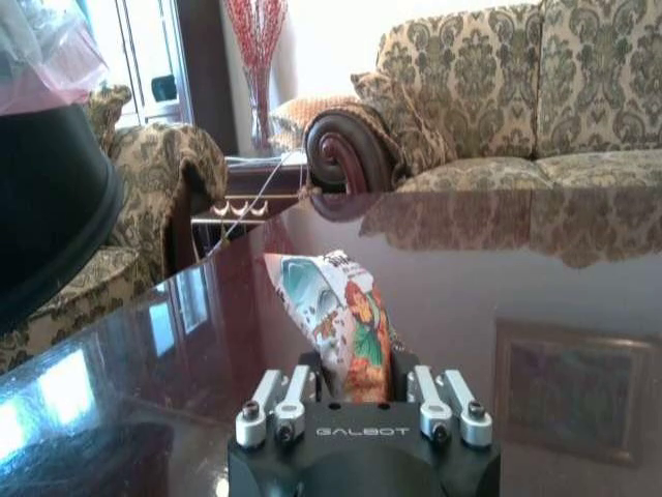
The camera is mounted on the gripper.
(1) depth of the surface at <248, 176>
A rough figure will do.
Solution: 61 inches.
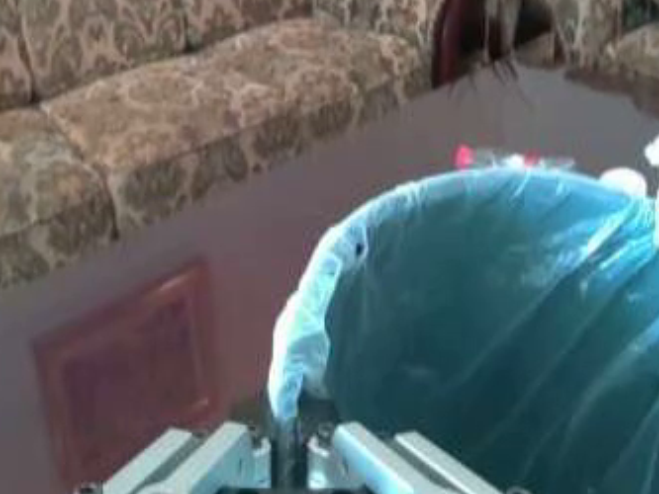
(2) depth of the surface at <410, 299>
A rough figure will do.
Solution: 13 inches.
